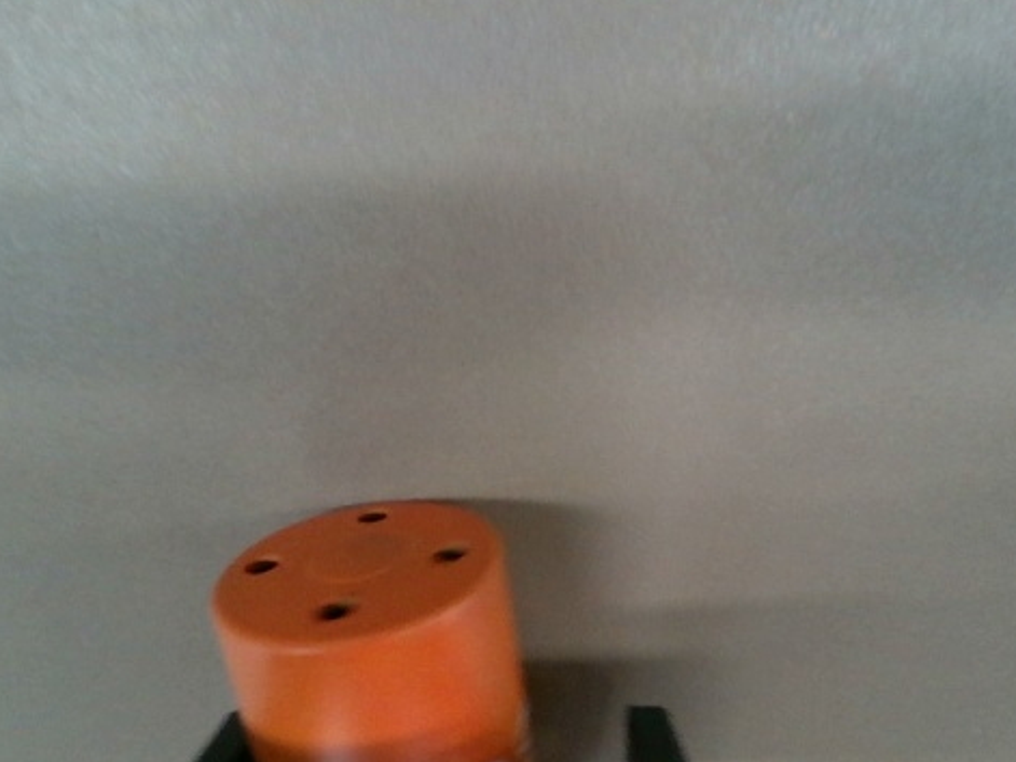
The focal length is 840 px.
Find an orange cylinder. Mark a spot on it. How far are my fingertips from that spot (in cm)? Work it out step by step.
Where the fingertips would meet: at (450, 744), depth ≈ 16.4 cm
Orange cylinder: at (363, 624), depth ≈ 10.7 cm
Ahead = object depth − fingertip depth = 10.7 − 16.4 = -5.7 cm
Right of the fingertips ≈ -0.7 cm
Down from the fingertips ≈ -3.7 cm
Straight-line distance = √(ahead² + right² + down²) = √((-5.7)² + (-0.7)² + (-3.7)²) = 6.8 cm
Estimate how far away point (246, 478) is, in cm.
14.8
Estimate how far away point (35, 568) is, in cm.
15.8
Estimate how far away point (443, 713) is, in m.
0.109
